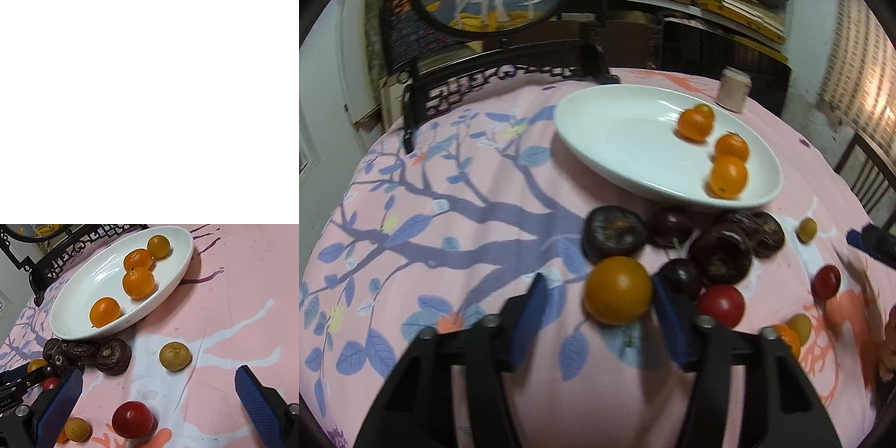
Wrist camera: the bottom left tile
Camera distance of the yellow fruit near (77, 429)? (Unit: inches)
Roughly 5.9in from the viewpoint.
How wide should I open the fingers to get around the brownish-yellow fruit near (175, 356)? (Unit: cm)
Roughly 2.6cm.
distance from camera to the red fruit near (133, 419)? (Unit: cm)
About 12.8cm from the camera.
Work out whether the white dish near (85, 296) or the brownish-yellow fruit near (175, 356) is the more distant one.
That would be the white dish.
